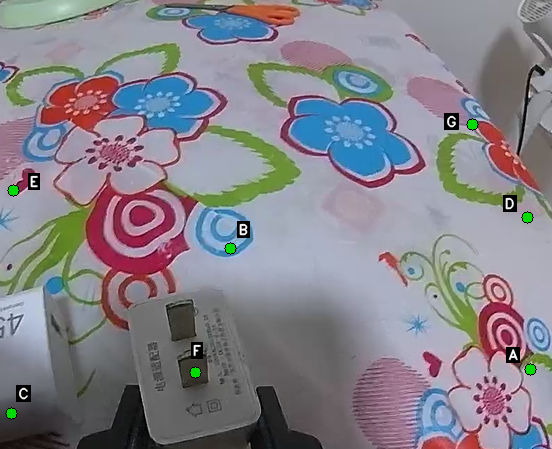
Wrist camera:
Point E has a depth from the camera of 19 centimeters.
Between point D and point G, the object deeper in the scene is point G.
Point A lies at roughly 15 centimeters from the camera.
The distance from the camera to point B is 17 centimeters.
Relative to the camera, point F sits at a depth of 9 centimeters.
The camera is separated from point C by 10 centimeters.
